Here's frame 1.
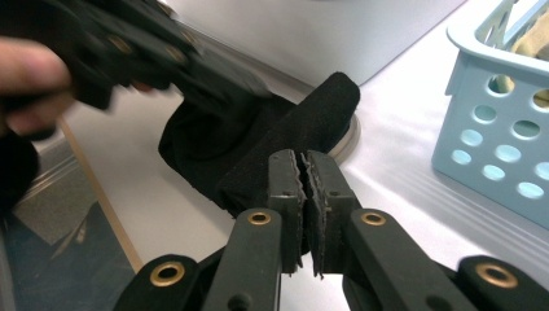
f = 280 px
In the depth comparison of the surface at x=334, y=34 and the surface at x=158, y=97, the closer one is the surface at x=334, y=34.
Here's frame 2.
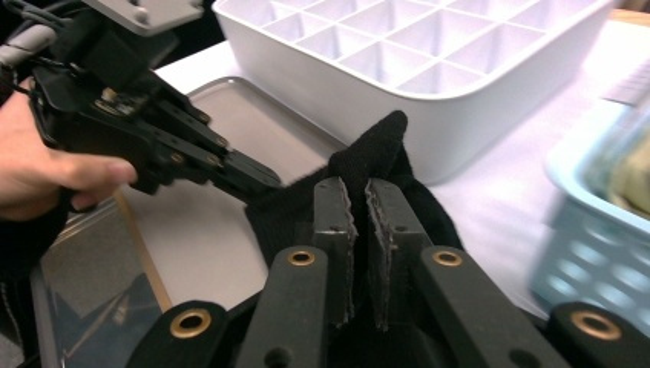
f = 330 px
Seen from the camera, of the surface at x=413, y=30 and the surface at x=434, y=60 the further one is the surface at x=413, y=30.
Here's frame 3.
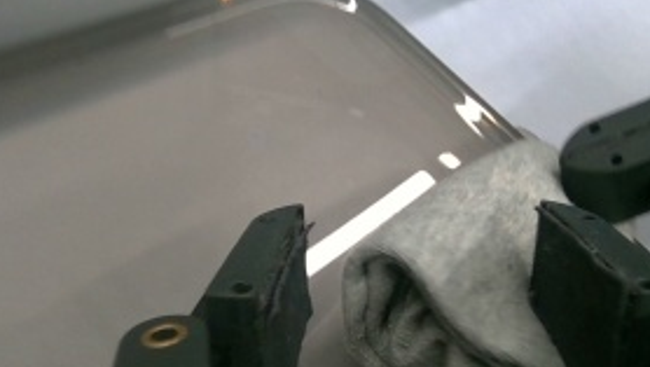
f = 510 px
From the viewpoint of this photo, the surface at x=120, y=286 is 0.119 meters away.
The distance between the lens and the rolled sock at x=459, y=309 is 0.086 meters.
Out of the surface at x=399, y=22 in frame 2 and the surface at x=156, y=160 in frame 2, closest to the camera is the surface at x=156, y=160 in frame 2.
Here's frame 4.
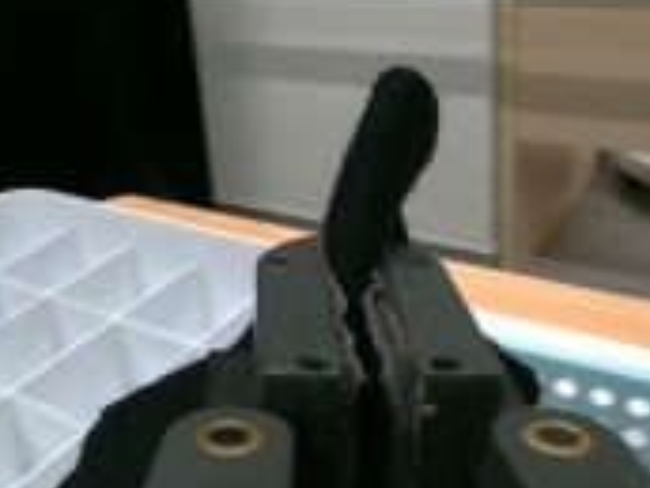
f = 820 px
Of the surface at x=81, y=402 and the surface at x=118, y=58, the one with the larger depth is the surface at x=118, y=58.
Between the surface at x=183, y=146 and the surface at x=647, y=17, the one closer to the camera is the surface at x=647, y=17.
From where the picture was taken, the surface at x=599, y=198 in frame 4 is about 2.047 meters away.
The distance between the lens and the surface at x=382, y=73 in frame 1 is 0.228 meters.
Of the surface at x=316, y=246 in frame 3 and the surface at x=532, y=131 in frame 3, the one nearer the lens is the surface at x=316, y=246 in frame 3.
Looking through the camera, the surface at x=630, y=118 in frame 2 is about 0.152 meters away.
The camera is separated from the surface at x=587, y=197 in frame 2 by 0.117 meters.
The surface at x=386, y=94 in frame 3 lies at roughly 0.174 meters from the camera.
